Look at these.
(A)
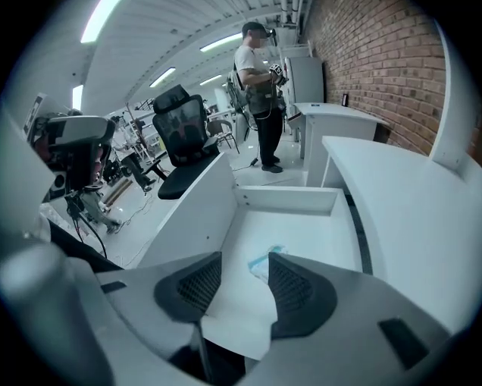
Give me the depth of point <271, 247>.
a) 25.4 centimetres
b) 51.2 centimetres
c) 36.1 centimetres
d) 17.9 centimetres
a) 25.4 centimetres
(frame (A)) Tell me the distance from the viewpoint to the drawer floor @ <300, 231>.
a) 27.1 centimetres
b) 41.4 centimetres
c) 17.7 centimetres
a) 27.1 centimetres
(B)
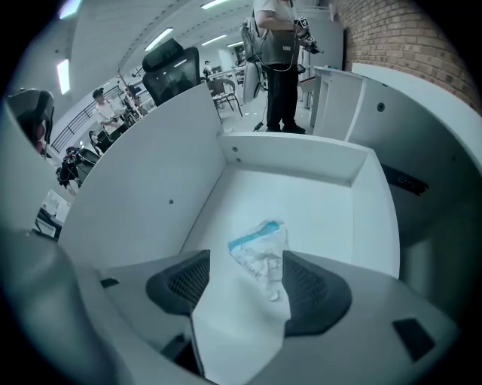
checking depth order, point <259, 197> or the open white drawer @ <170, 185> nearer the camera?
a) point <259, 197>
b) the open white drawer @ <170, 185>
b) the open white drawer @ <170, 185>
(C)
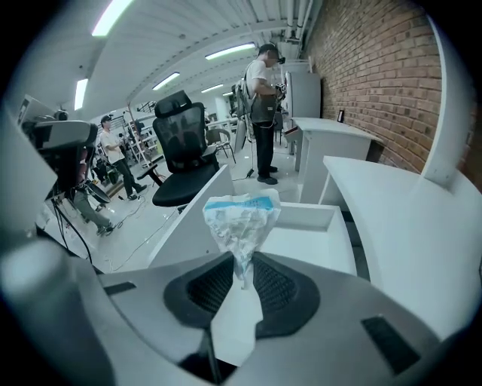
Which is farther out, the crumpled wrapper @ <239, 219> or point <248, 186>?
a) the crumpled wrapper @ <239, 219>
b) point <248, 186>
b) point <248, 186>
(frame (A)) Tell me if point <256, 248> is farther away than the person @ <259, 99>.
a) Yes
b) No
b) No
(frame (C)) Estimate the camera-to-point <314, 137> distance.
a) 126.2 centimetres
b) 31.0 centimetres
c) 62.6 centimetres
c) 62.6 centimetres
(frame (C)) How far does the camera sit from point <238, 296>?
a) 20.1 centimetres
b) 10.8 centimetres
a) 20.1 centimetres
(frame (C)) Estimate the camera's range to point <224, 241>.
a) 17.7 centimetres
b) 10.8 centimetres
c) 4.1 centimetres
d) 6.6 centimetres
b) 10.8 centimetres
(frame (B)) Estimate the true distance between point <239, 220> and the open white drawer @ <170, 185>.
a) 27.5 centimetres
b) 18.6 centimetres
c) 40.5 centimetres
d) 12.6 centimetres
d) 12.6 centimetres
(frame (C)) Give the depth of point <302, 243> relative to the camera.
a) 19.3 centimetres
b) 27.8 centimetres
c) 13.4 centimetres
b) 27.8 centimetres
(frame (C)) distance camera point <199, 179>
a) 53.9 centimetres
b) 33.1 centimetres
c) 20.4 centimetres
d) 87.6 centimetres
d) 87.6 centimetres
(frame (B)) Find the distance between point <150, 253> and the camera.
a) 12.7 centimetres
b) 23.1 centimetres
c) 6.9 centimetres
a) 12.7 centimetres
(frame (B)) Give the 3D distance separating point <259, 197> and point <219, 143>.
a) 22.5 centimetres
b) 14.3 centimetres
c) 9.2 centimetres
b) 14.3 centimetres
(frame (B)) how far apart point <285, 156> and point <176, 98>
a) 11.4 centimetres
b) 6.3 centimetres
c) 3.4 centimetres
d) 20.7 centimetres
d) 20.7 centimetres
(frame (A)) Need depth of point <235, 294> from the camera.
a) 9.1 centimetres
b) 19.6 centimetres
b) 19.6 centimetres
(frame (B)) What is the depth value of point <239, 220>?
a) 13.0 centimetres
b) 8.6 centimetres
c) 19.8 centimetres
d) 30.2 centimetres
c) 19.8 centimetres
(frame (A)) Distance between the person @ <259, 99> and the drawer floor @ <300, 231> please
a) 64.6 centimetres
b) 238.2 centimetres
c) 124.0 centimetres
c) 124.0 centimetres
